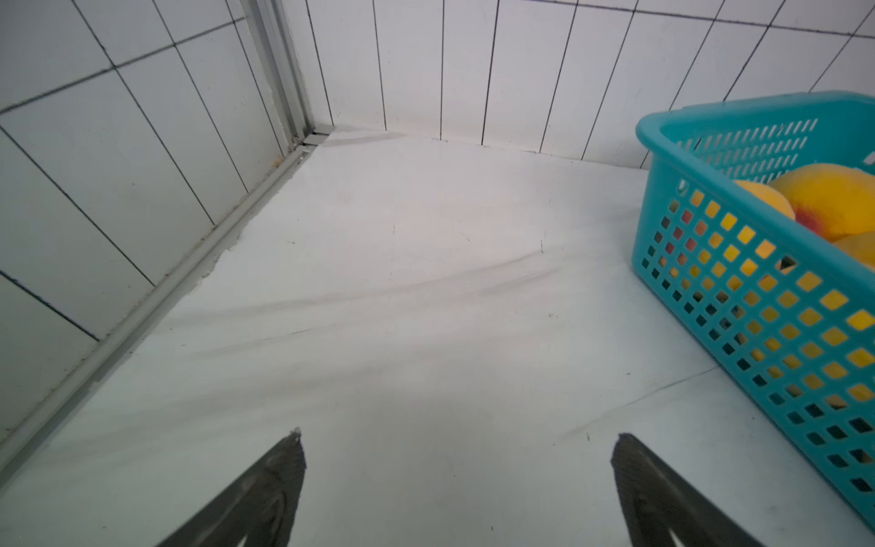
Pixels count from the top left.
In the eye-in-hand camera, the up/down gap between the gripper's aim and the teal perforated plastic basket at 767,293 is 0.3 centimetres up.
Aligning the TCP with the teal perforated plastic basket at 767,293 requires a shift to the right.
The approach depth from the fingertips to the teal perforated plastic basket at 767,293 is about 8.3 centimetres.
